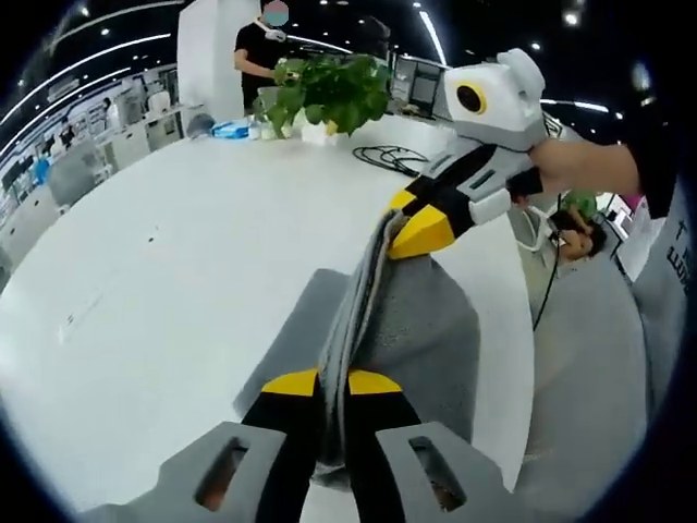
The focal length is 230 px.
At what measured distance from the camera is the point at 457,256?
1.097ft

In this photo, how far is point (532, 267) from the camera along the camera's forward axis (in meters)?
1.55

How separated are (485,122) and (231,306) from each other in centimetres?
29.1

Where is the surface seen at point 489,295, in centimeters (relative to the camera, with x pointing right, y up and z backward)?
(21.7, -4.4, -28.3)

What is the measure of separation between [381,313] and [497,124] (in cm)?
15.9

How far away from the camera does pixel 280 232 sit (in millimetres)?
319

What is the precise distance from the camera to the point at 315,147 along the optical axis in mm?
598

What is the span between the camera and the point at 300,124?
23.69 inches

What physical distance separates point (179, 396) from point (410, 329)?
0.691 feet

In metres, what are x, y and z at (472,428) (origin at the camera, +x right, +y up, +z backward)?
(0.127, -0.157, -0.154)

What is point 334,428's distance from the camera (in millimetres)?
82

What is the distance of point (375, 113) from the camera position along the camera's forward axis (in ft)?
1.65

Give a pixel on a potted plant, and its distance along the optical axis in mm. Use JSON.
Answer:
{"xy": [327, 93], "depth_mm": 457}

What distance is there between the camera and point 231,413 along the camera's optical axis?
151 mm

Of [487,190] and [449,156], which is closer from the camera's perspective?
[487,190]

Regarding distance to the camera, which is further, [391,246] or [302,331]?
[302,331]

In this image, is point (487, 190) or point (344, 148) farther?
point (344, 148)

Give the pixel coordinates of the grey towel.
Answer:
[425,328]

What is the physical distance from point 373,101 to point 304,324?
1.835 feet

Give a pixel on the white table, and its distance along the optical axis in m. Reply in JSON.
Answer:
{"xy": [185, 272], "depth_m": 0.248}
